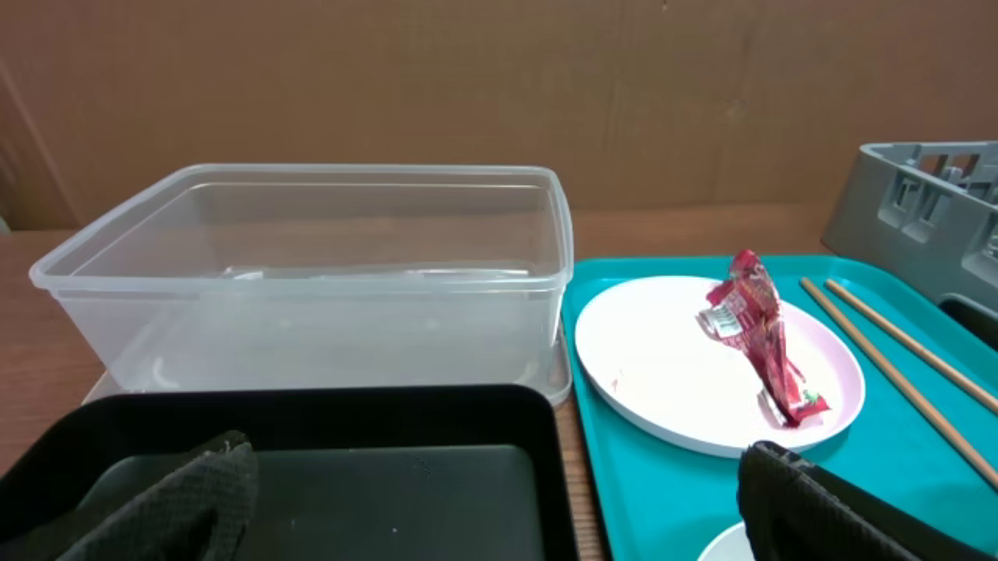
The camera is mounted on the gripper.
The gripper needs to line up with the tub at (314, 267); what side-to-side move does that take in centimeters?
Maybe 17.4 cm to the left.
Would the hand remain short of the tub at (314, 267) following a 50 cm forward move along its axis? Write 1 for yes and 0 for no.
0
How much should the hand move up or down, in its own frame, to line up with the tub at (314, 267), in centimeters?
Move 12.3 cm down.
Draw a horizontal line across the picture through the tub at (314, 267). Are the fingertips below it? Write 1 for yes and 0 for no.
1.
